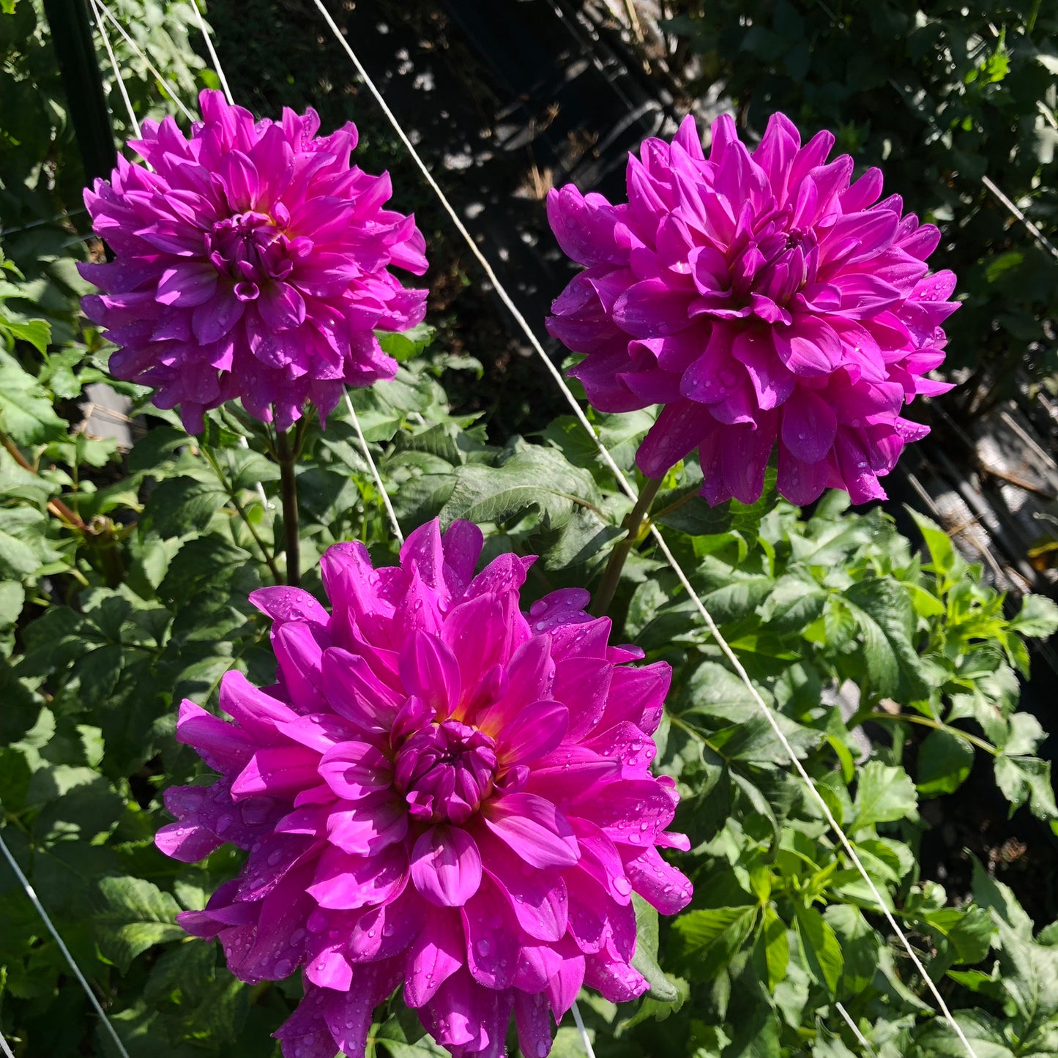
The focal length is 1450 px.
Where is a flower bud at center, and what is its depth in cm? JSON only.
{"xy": [446, 772], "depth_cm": 47.9}
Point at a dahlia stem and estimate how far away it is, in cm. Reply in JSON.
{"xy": [290, 504], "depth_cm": 69.2}
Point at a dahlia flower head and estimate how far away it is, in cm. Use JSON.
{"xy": [753, 311], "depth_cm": 54.8}
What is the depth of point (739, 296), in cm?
55.8
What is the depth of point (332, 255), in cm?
63.2
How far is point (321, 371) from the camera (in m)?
0.624
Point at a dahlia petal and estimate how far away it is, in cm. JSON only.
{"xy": [526, 889], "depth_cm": 47.7}
